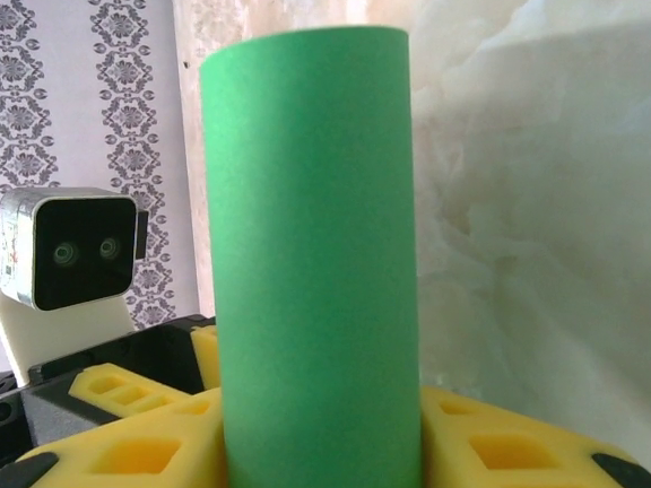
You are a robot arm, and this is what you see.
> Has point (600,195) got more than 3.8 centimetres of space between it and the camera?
yes
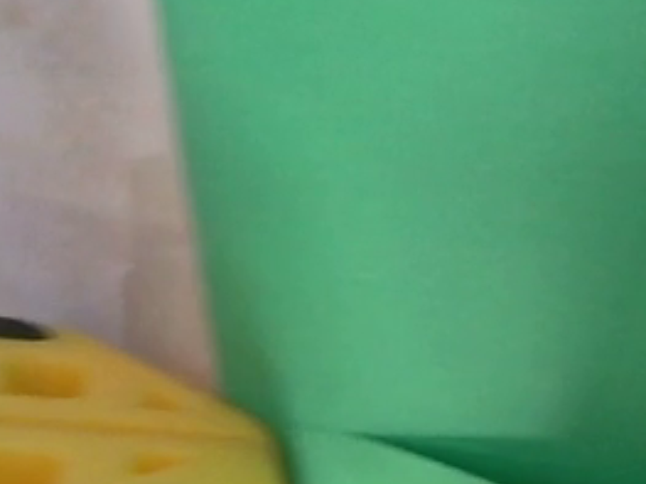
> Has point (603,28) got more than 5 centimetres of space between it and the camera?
yes
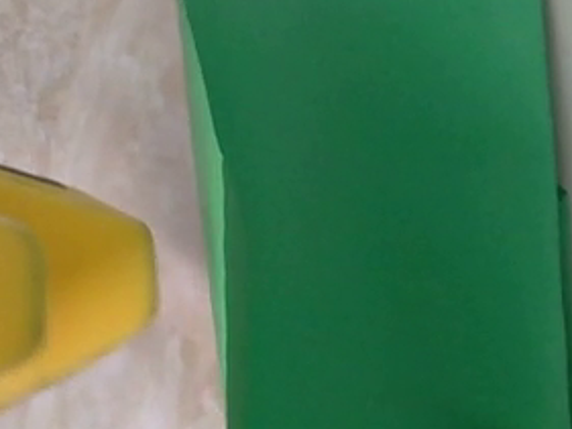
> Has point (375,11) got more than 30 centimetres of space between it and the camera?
no
